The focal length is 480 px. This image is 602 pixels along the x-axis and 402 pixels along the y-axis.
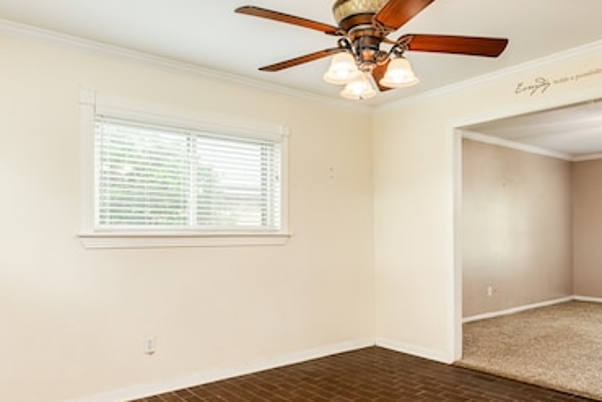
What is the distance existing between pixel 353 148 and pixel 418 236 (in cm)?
120

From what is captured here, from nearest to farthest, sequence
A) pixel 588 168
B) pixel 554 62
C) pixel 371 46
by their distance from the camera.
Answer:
pixel 371 46 → pixel 554 62 → pixel 588 168

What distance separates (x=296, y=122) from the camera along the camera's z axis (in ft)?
15.9

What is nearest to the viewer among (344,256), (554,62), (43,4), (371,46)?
(371,46)

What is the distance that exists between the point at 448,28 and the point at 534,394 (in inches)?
112

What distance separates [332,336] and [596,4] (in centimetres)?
367

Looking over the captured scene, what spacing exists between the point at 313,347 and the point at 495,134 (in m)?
4.06

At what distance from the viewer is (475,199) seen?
6.71 metres

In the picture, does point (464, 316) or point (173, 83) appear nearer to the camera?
point (173, 83)

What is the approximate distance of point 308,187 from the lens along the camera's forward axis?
490 cm

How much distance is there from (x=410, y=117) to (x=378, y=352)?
250cm

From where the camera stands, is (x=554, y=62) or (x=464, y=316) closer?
(x=554, y=62)

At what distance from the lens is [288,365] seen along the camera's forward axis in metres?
4.58

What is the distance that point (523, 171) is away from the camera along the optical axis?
750 cm

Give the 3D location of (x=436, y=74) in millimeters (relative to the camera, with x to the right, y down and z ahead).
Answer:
(1217, -1116, 4278)

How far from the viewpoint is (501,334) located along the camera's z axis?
5.64 meters

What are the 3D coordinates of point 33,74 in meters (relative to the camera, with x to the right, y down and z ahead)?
(-1.84, -0.87, 3.55)

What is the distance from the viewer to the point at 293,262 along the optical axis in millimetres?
4760

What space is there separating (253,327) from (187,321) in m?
0.64

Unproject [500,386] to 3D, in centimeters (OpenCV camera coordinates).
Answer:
(165, 153, 381)

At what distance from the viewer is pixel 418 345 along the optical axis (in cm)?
486

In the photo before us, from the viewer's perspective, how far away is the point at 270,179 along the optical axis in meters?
4.70

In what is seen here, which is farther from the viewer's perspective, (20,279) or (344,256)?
(344,256)
